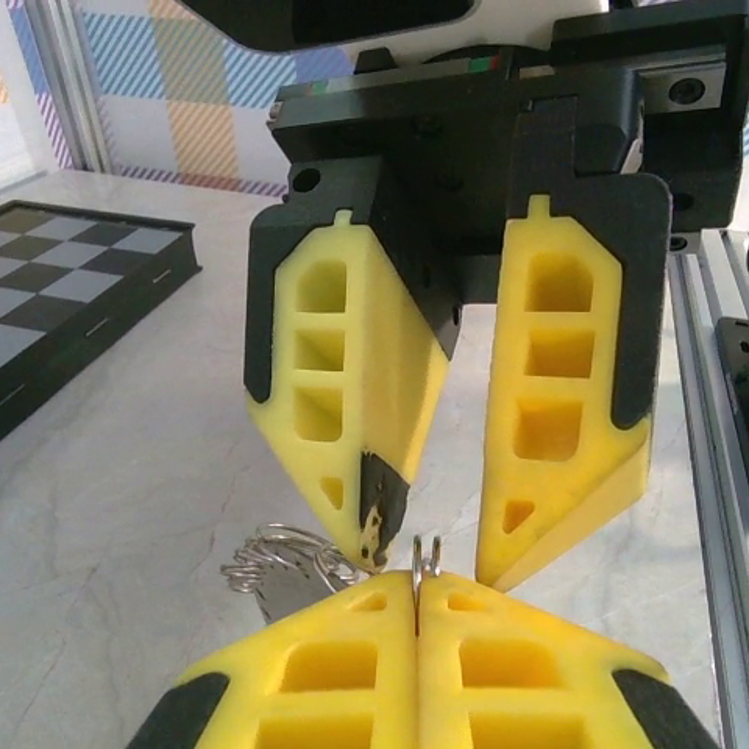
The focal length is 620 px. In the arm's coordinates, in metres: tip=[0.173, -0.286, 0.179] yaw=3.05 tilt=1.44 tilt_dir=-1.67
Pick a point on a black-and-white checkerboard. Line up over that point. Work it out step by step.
Black-and-white checkerboard: pixel (3, 281)
Going straight down, the gripper lands: below the image
Gap right in the image: about -0.283 m
Gap up in the image: about 0.335 m
Image right, in the arm's axes = (cos(yaw), sin(yaw)) = (cos(3.05), sin(3.05)) = (-0.996, 0.091)
Image up, in the arm's axes = (-sin(yaw), cos(yaw)) = (-0.091, -0.996)
Move = gap right * image right + gap up * image up = -0.283 * (-0.996, 0.091) + 0.335 * (-0.091, -0.996) = (0.251, -0.359) m
Goal = tip + move = (0.173, -0.286) + (0.251, -0.359) = (0.424, -0.645) m
Distance to move = sqrt(0.251^2 + (-0.359)^2) = 0.438 m
Lined up already (within 0.02 m)? 0.438 >= 0.02, so no
